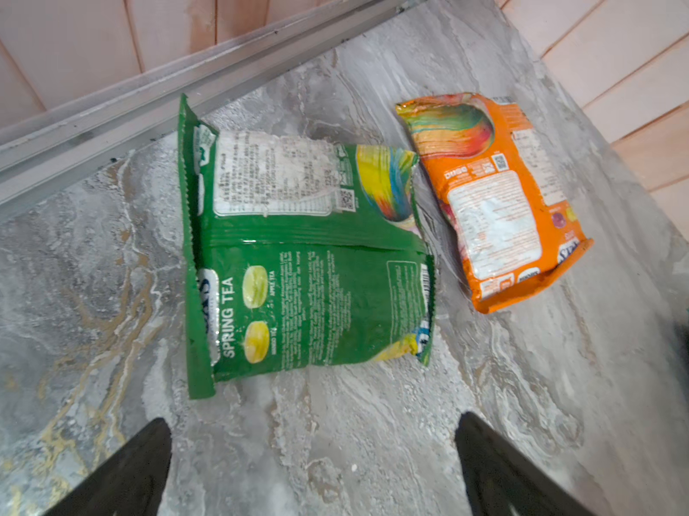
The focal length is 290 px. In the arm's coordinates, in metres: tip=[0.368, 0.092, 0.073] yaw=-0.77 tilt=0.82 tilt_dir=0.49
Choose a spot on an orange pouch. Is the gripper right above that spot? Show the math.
Orange pouch: pixel (495, 181)
Spot straight below the gripper: (272, 407)
Offset right in the picture ~ 0.148 m
Offset up in the picture ~ 0.136 m
Picture right, in the arm's axes = (cos(yaw), sin(yaw)) = (cos(-0.77), sin(-0.77)) = (0.718, -0.696)
Picture up, in the arm's axes = (-sin(yaw), cos(yaw)) = (0.696, 0.718)
Move = offset right * picture right + offset up * picture up = 0.148 * (0.718, -0.696) + 0.136 * (0.696, 0.718) = (0.201, -0.005) m
Goal = tip + move = (0.368, 0.092) + (0.201, -0.005) = (0.569, 0.087) m
Distance to move = sqrt(0.201**2 + (-0.005)**2) = 0.201 m
Lined up (within 0.02 m)? 0.201 >= 0.02, so no
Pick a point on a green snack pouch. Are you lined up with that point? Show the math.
Green snack pouch: pixel (308, 260)
Spot straight below the gripper: (272, 407)
Offset right in the picture ~ 0.009 m
Offset up in the picture ~ 0.066 m
Picture right, in the arm's axes = (cos(yaw), sin(yaw)) = (cos(-0.77), sin(-0.77)) = (0.718, -0.696)
Picture up, in the arm's axes = (-sin(yaw), cos(yaw)) = (0.696, 0.718)
Move = offset right * picture right + offset up * picture up = 0.009 * (0.718, -0.696) + 0.066 * (0.696, 0.718) = (0.052, 0.041) m
Goal = tip + move = (0.368, 0.092) + (0.052, 0.041) = (0.420, 0.133) m
Distance to move = sqrt(0.052**2 + 0.041**2) = 0.066 m
Lined up (within 0.02 m)? 0.066 >= 0.02, so no
